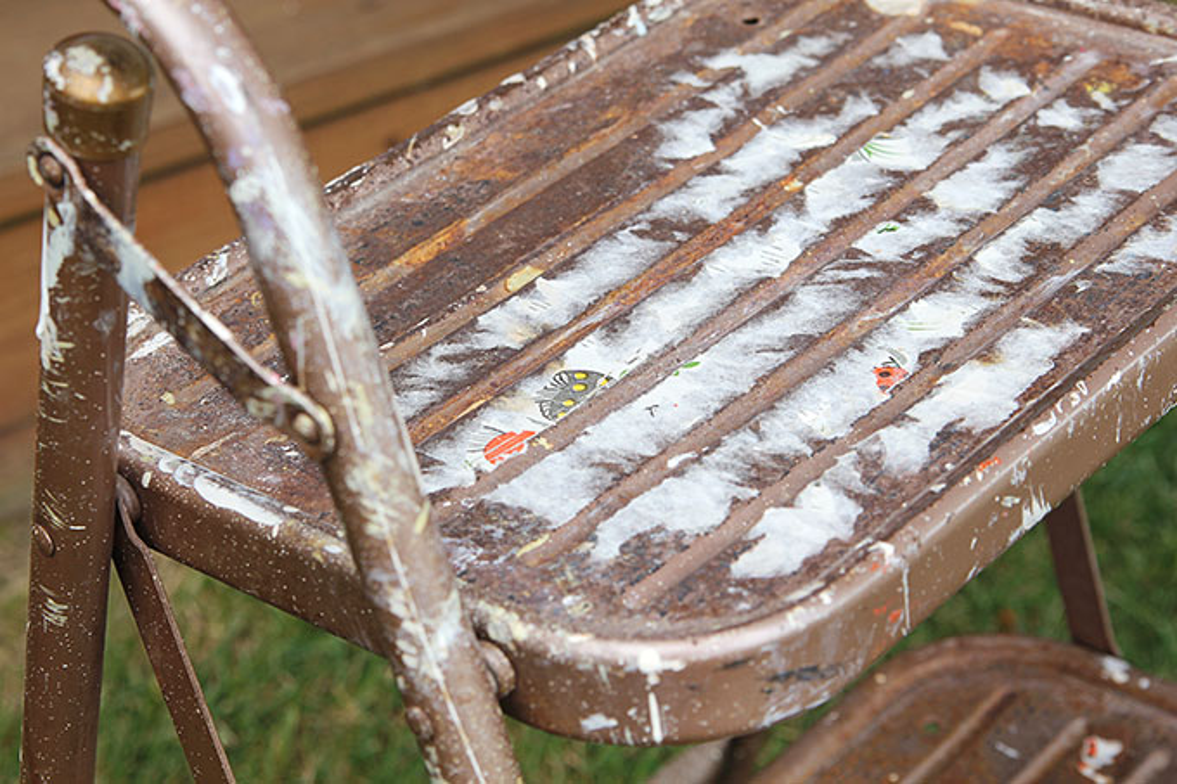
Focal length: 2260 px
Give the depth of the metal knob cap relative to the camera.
About 53.2 cm from the camera.
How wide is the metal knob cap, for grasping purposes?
About 2.5 cm, judging by the image.
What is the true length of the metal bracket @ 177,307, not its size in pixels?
It's 10.0 cm long.
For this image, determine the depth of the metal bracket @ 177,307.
The metal bracket @ 177,307 sits about 53.5 cm away.
